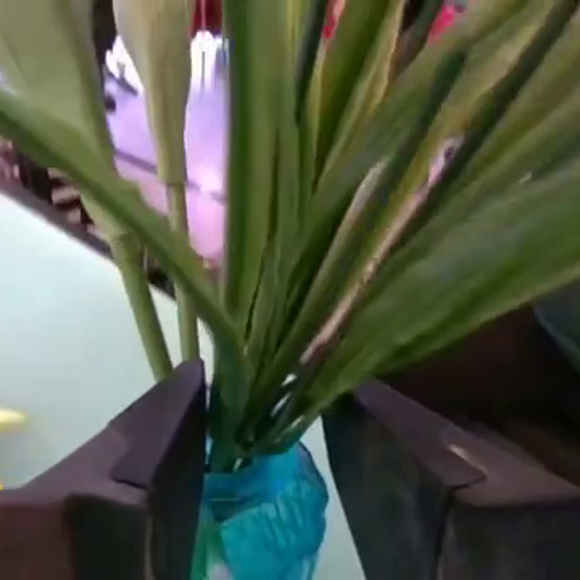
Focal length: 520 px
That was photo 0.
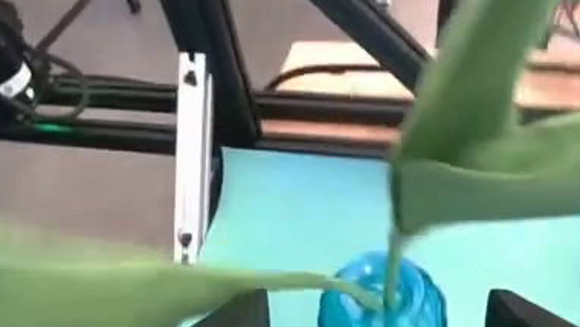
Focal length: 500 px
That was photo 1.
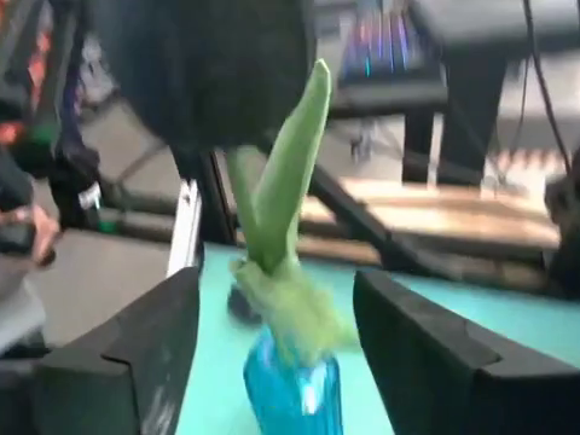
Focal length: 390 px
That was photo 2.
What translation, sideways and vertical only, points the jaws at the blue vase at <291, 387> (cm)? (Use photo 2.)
1.6 centimeters to the right, then 11.0 centimeters down
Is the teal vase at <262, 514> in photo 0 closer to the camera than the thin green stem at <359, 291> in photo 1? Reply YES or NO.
YES
